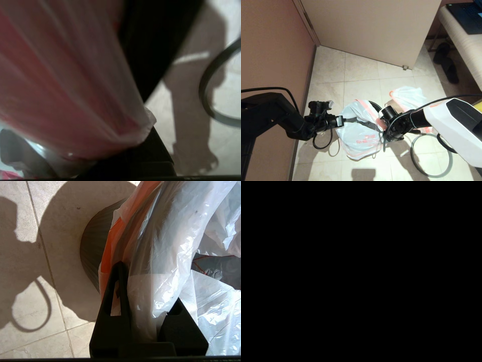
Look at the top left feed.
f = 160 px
how far apart the surface at (214, 67) and the surface at (228, 98) About 90 mm apart.
Which one is more in the foreground, the surface at (224, 101) or the surface at (185, 131)? The surface at (224, 101) is closest.
Please report the distance between the lens and the surface at (229, 89). Depth: 329 mm.
Find the distance between the surface at (214, 67) and the camera. 296 mm from the camera.
The surface at (187, 117) is how far from the camera? Looks like 388 mm.
What is the distance between the camera and the surface at (228, 98)? It's roughly 343 mm from the lens.
depth of the surface at (186, 79) Somewhere near 315 mm.
